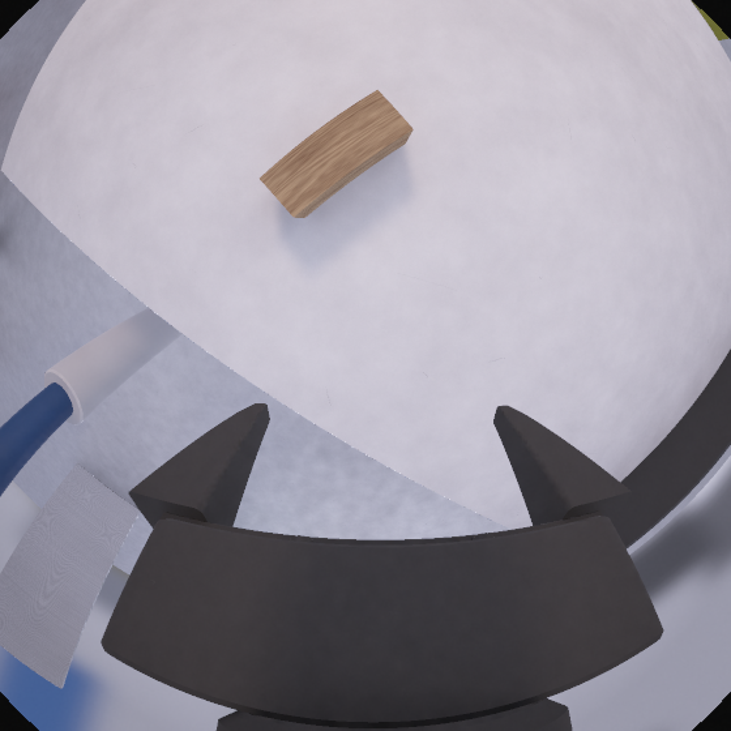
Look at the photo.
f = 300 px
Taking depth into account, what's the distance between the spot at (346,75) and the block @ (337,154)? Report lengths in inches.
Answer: 3.6
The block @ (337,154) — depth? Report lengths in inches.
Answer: 6.2
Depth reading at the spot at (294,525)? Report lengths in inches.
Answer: 55.2
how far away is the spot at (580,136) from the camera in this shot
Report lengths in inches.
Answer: 6.6
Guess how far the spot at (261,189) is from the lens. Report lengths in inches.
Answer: 7.8
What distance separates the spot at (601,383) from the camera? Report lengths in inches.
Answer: 11.0
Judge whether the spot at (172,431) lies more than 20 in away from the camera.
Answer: Yep
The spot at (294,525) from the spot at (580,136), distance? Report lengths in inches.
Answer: 67.0
